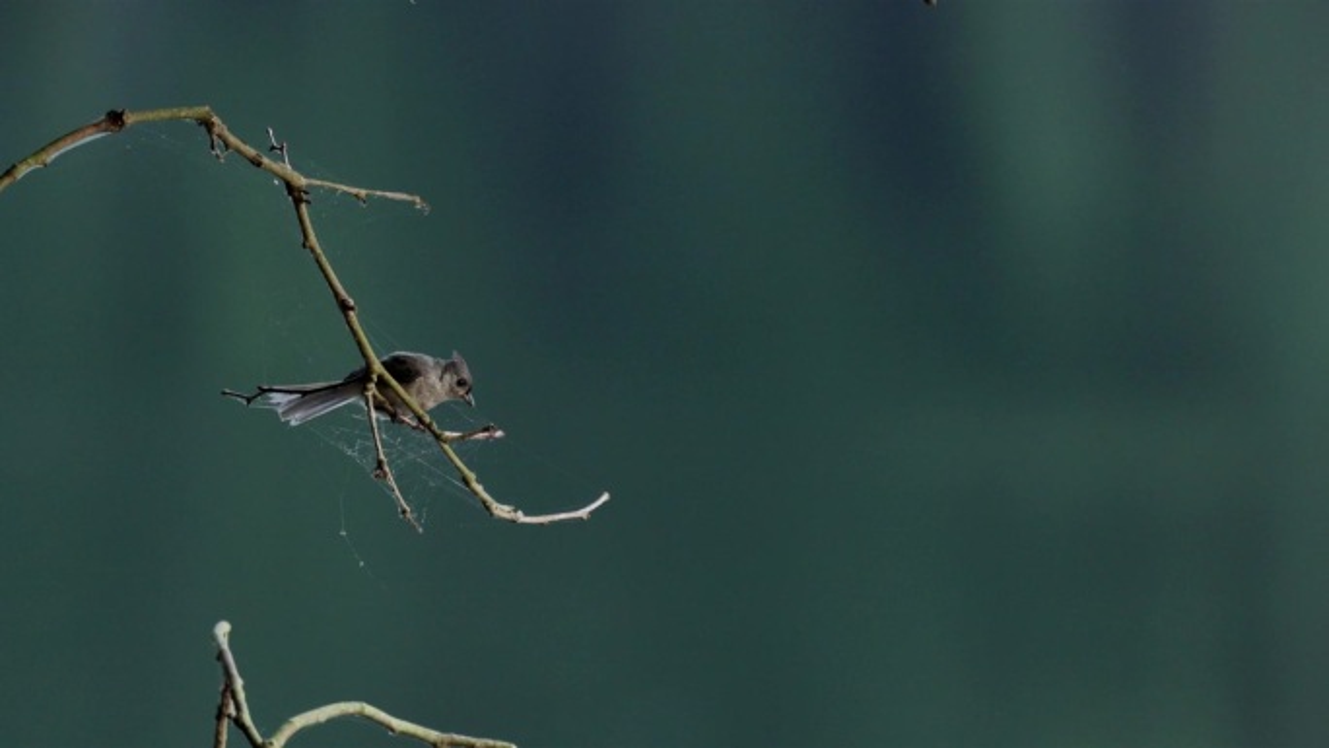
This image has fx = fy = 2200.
longest extent of the thin twig @ (383, 461) (cm):
7.9
measured depth of the thin twig @ (383, 461) (cm):
107.3
